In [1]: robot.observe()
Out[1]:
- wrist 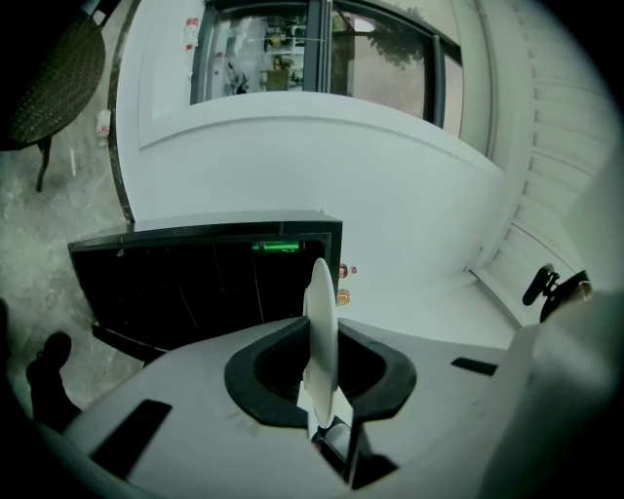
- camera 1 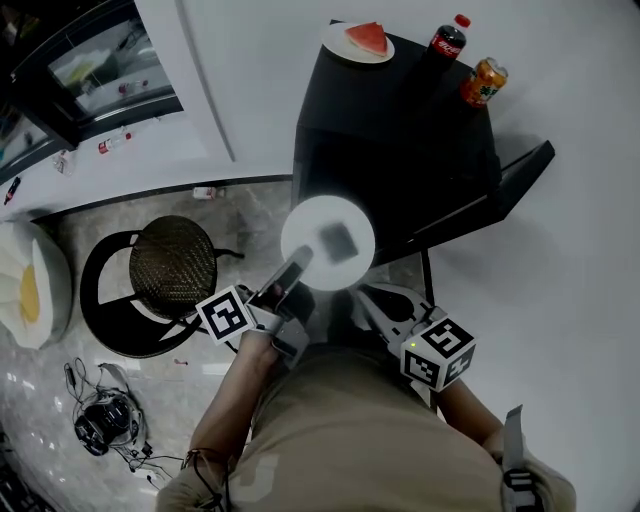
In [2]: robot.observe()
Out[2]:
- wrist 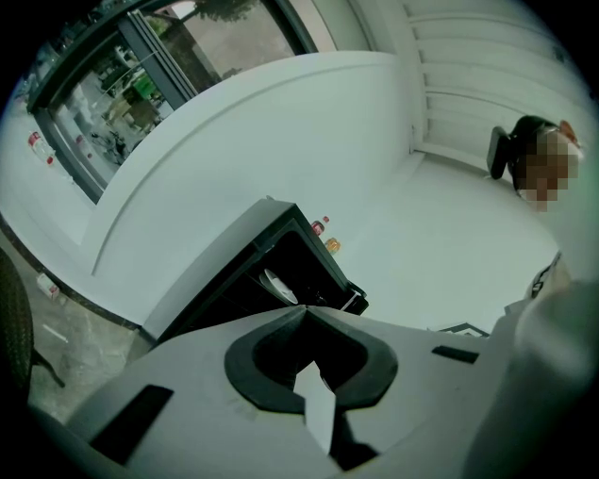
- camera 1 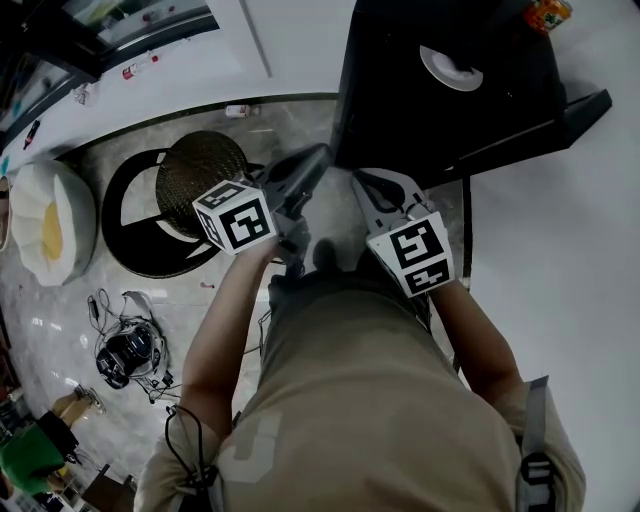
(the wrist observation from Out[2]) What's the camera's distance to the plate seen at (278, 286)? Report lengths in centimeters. 40.9 centimetres
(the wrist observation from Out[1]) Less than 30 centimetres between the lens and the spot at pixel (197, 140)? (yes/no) no
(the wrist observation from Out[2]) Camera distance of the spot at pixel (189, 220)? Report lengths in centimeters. 43.6 centimetres
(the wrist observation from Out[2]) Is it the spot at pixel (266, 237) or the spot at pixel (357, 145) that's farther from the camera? the spot at pixel (357, 145)
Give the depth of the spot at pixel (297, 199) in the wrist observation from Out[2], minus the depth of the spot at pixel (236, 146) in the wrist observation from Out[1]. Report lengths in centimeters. 24.7 centimetres
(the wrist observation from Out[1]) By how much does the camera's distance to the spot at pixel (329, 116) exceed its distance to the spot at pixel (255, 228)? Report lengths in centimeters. 16.6 centimetres
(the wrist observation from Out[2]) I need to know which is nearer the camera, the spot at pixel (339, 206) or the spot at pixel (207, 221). the spot at pixel (207, 221)
